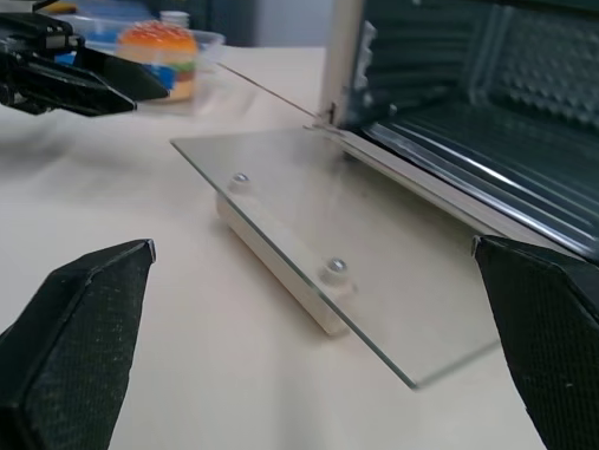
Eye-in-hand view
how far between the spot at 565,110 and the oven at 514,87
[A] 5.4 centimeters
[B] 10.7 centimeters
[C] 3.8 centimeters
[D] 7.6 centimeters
A
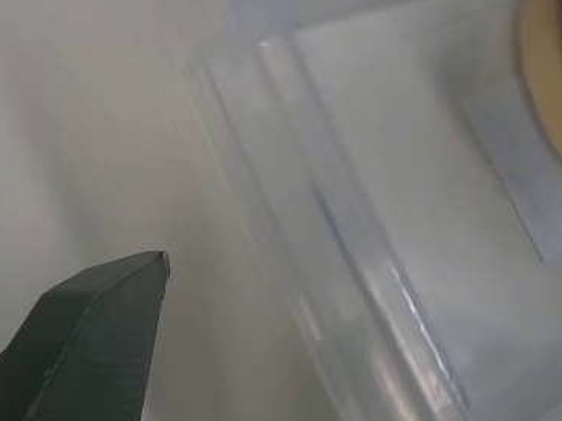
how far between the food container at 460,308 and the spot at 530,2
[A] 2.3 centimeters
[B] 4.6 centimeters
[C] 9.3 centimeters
C
